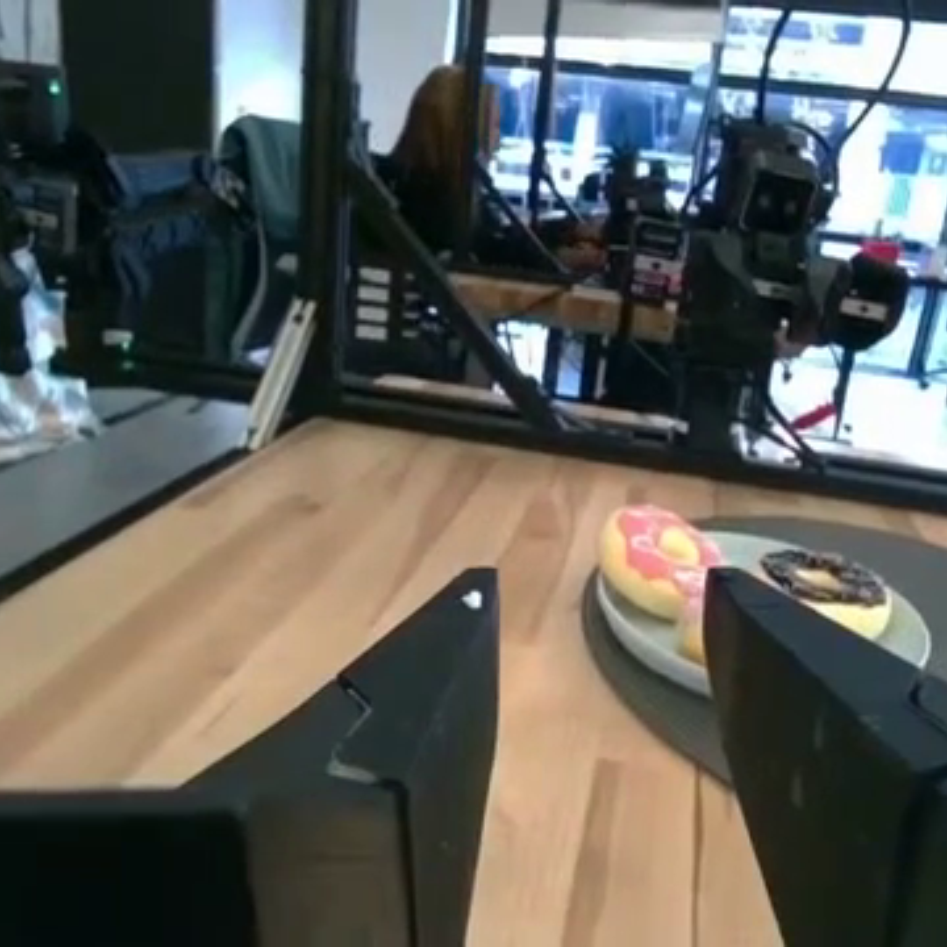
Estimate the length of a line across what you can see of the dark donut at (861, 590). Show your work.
Actual size: about 7.1 cm
Edge pixels: (765, 572), (883, 583)
Apparent size = sqrt((883 - 765)^2 + (583 - 572)^2) = 119 px
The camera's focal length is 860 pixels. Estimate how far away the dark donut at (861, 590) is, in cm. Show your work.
Depth = focal length * actual size / apparent size = 860 * 7.1 / 119 = 51.3 cm
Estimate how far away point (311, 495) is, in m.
0.623
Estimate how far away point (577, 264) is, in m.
1.933
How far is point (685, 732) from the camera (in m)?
0.396
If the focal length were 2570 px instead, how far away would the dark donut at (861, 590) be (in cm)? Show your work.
Depth = focal length * actual size / apparent size = 2570 * 7.1 / 119 = 153.3 cm
